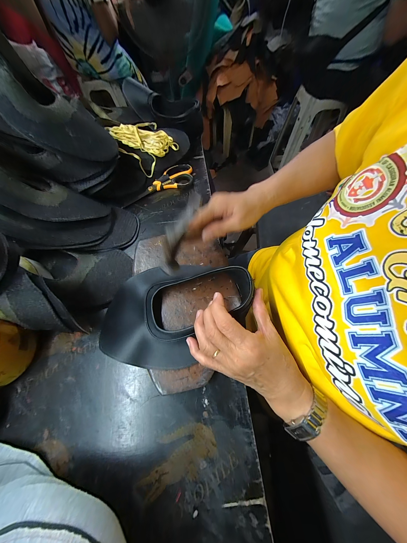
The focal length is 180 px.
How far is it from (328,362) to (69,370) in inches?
14.15

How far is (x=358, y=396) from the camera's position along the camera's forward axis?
6.58 inches

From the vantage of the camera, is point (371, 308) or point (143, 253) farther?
point (143, 253)

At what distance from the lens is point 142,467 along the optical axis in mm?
231

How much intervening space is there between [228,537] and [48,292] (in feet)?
1.134

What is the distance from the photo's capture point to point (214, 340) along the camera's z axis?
0.207 m

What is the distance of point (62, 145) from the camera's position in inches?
12.01

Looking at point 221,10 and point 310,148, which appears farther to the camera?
point 221,10

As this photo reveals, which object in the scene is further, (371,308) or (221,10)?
(221,10)

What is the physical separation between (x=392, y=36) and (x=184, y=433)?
1.527 metres

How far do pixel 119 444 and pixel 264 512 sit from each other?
0.191 metres

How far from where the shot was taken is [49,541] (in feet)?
0.497

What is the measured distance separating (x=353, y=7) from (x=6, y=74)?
1.186 m

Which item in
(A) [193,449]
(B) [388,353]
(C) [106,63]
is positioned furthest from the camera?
(C) [106,63]

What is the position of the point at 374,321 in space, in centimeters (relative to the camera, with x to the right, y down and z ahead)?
(14.8, 4.3, 15.5)

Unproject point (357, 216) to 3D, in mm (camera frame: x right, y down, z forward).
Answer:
(154, -55, 180)

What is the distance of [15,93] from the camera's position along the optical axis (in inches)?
10.04

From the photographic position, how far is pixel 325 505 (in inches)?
13.75

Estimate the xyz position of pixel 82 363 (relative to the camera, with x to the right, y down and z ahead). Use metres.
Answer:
(-0.192, 0.146, 0.286)

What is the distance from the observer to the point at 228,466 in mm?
227

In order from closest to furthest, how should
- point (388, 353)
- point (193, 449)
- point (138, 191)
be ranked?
point (388, 353)
point (193, 449)
point (138, 191)

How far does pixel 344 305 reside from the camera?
181 mm

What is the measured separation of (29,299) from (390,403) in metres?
0.377
